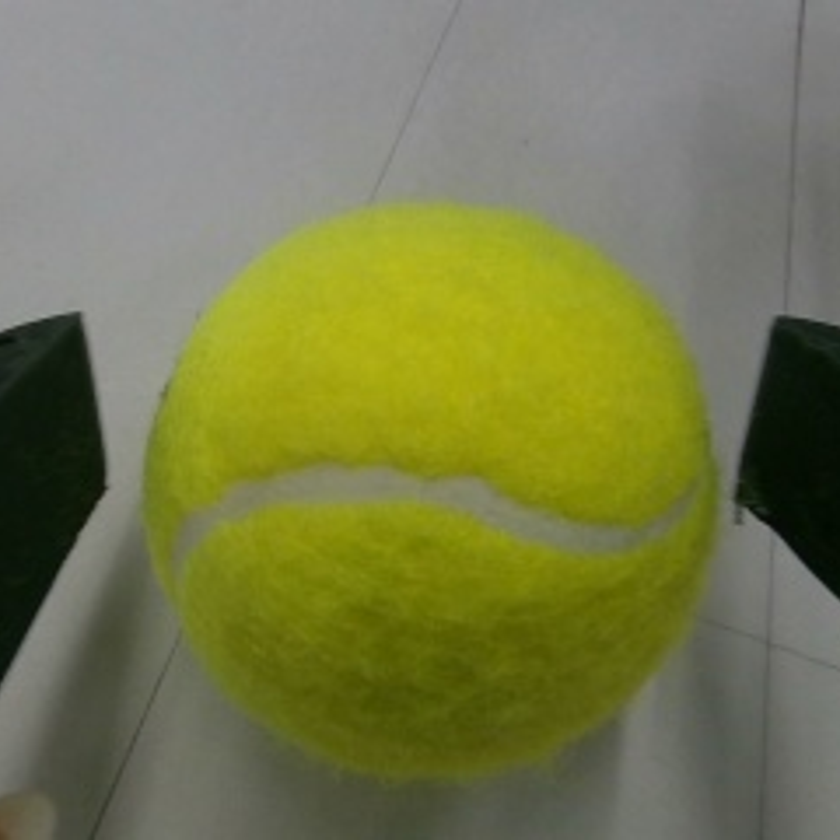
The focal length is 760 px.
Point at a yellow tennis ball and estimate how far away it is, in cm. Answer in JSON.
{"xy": [432, 495], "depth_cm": 6.3}
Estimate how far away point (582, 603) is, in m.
0.066
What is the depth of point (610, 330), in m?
0.072
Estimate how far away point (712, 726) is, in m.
0.121
